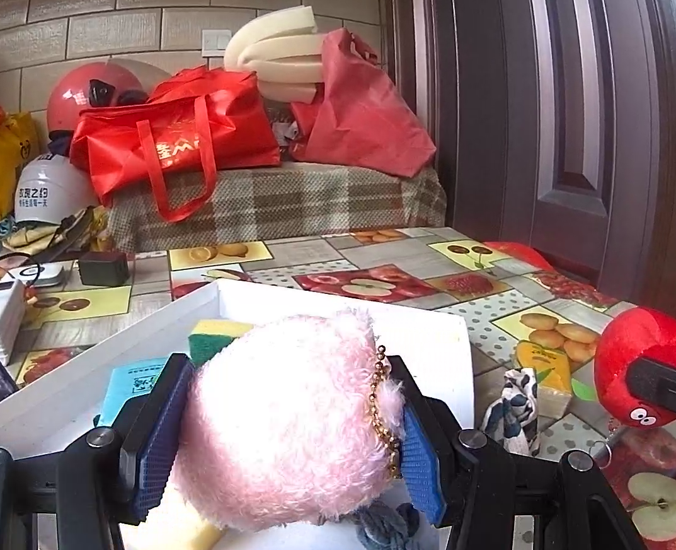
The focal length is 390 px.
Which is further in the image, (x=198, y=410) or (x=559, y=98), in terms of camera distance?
(x=559, y=98)

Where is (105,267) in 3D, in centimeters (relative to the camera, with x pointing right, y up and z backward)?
(-30.8, 1.0, -45.1)

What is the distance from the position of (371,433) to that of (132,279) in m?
0.494

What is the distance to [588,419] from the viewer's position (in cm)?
24.9

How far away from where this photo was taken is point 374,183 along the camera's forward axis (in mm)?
805

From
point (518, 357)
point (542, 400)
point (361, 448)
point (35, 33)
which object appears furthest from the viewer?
point (35, 33)

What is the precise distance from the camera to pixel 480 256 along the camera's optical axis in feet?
2.082

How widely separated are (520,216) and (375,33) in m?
0.722

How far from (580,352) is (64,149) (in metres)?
0.962

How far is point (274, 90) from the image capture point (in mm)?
824

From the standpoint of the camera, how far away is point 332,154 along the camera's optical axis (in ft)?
2.651

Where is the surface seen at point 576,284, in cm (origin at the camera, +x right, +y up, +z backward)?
(37.1, -1.6, -51.8)

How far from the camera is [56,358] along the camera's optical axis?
28.1cm

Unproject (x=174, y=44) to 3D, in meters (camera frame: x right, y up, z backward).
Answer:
(-0.429, 0.638, -0.861)

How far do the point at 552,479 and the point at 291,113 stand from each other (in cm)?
95.3

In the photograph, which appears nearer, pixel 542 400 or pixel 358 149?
pixel 542 400

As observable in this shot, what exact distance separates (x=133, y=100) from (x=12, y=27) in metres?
0.555

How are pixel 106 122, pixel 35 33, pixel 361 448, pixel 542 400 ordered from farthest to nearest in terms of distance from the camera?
pixel 35 33 → pixel 106 122 → pixel 542 400 → pixel 361 448

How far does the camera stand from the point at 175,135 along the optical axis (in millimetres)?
646

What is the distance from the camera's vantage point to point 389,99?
79.2cm

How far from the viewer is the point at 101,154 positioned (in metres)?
0.601

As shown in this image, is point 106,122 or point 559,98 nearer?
point 106,122

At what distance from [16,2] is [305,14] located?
857 mm
